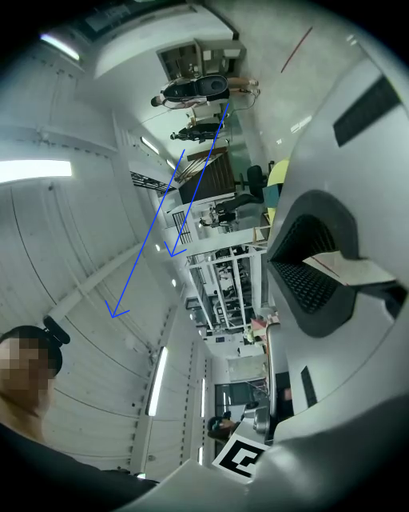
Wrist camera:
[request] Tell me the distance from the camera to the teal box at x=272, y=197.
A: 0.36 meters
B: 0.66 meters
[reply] B
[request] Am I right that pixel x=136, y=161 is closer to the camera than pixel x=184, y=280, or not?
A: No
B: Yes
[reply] B
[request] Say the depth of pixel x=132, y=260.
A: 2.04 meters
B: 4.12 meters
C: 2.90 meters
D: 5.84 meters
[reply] A
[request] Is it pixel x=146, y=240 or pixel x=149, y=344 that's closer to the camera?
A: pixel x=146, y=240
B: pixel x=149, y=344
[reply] B
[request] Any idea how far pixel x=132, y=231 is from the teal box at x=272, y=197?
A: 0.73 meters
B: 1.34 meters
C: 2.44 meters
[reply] C
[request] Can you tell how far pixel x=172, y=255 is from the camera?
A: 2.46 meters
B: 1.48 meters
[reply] A
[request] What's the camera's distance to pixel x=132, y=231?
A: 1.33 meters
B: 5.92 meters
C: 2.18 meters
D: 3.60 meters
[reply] C
